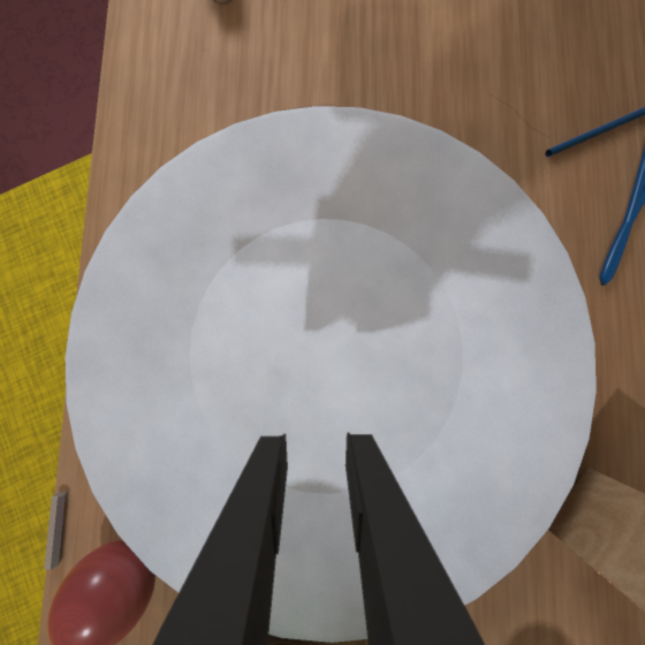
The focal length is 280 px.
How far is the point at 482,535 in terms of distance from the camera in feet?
0.434

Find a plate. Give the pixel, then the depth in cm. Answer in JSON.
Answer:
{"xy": [325, 339], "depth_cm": 15.5}

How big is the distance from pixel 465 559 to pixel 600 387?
0.116m

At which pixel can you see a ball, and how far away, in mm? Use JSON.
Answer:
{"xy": [100, 598], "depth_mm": 117}

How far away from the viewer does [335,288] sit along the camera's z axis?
0.158 metres

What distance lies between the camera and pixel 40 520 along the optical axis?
15.5cm

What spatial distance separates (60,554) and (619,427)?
31.0 cm

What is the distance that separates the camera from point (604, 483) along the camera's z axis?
0.450 feet

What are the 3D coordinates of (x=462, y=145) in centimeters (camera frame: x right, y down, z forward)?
(7.4, -9.3, 14.7)

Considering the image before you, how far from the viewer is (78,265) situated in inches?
6.62

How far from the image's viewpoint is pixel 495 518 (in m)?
0.133

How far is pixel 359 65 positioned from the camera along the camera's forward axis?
0.175 meters

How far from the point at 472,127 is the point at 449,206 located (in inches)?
2.45

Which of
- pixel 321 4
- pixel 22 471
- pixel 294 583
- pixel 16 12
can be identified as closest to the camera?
pixel 294 583

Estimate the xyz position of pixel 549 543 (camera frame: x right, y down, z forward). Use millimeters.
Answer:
(119, 116, 146)

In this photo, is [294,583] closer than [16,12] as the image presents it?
Yes

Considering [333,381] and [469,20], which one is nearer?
[333,381]

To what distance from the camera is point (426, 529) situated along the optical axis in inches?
5.41

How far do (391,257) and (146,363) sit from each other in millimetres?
147
